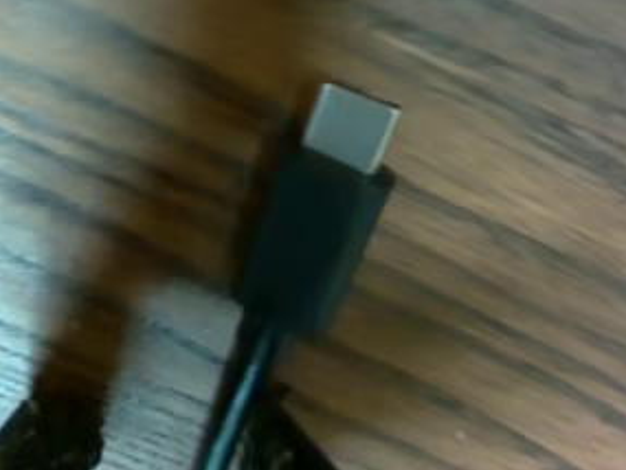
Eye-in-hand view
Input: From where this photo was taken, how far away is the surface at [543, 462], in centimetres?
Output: The camera is 10.8 centimetres from the surface at [543, 462].
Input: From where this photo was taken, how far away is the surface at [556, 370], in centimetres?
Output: The camera is 10.0 centimetres from the surface at [556, 370].
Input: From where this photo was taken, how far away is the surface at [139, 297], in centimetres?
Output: The camera is 8.8 centimetres from the surface at [139, 297].
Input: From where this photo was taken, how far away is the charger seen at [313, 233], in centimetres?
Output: The camera is 8.0 centimetres from the charger seen at [313, 233].
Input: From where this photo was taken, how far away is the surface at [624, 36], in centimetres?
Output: The camera is 7.9 centimetres from the surface at [624, 36].
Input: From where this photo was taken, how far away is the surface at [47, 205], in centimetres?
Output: The camera is 8.0 centimetres from the surface at [47, 205].
